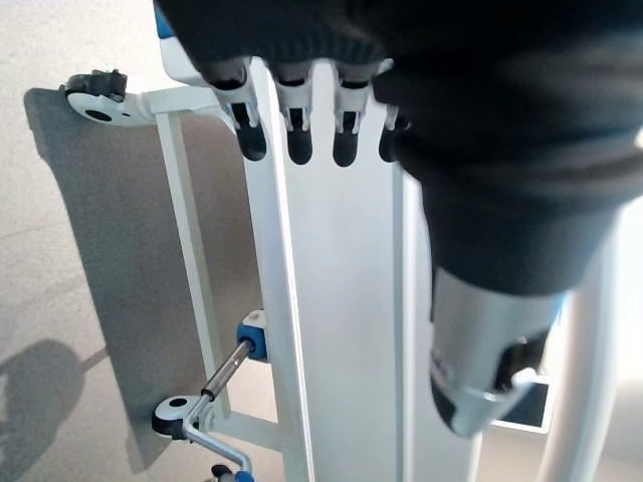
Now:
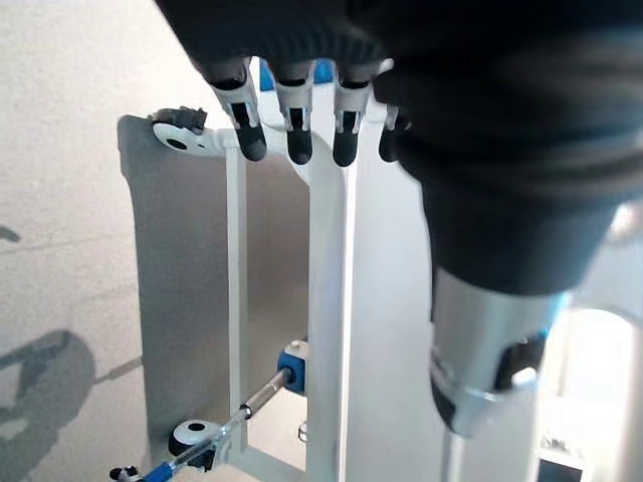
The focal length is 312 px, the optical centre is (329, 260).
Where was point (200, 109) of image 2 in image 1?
[115, 72]
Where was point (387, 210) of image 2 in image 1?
[320, 171]
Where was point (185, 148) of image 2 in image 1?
[109, 118]
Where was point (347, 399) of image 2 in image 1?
[305, 362]
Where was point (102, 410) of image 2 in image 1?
[73, 403]
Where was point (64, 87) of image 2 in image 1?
out of view
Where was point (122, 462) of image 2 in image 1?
[105, 448]
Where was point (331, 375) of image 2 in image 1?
[288, 341]
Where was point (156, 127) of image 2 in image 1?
[70, 97]
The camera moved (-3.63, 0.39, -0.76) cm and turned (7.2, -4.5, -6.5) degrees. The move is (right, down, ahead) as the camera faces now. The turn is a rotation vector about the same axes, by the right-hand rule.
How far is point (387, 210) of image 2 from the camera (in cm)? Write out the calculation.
Same point in image 1: (320, 171)
Lens distortion: small
Corrected for the turn = (320, 171) rotated by (-7.2, 4.5, 6.5) degrees = (352, 213)
Parallax in x = 352 - 387 = -35 px
Pixels from centre = 352 - 329 = 23 px
Depth = (focal length * move right - pixels from centre * move ahead) / parallax = (312 * (-3.63) - 23 * (-0.76)) / (-35) = (-1132.56 - (-17.48)) / (-35) = -1115.08 / (-35) = 31.9 cm
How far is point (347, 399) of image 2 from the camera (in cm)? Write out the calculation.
Same point in image 1: (305, 362)
Lens distortion: small
Corrected for the turn = (305, 362) rotated by (-7.2, 4.5, 6.5) degrees = (315, 405)
Parallax in x = 315 - 347 = -32 px
Pixels from centre = 315 - 329 = -14 px
Depth = (focal length * move right - pixels from centre * move ahead) / parallax = (312 * (-3.63) - (-14) * (-0.76)) / (-32) = (-1132.56 - 10.64) / (-32) = -1143.2 / (-32) = 35.7 cm
